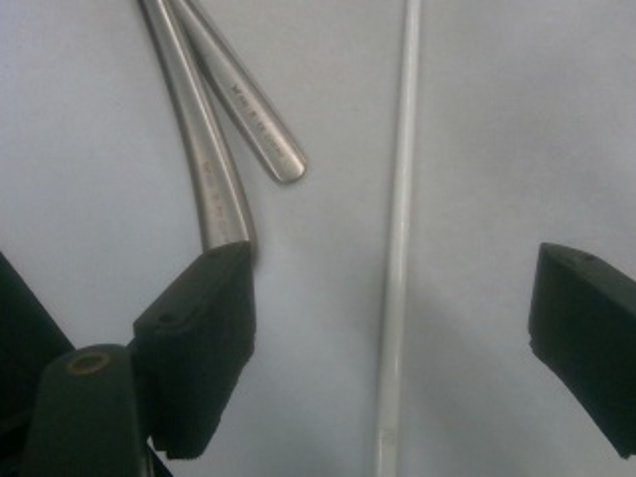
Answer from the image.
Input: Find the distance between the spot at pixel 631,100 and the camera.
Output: approximately 6 in
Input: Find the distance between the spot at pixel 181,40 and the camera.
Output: approximately 6 in
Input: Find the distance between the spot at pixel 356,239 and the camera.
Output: approximately 6 in
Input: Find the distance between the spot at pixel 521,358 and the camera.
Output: approximately 6 in
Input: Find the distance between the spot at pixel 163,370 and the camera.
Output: approximately 3 in
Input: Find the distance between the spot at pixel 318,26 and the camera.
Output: approximately 6 in
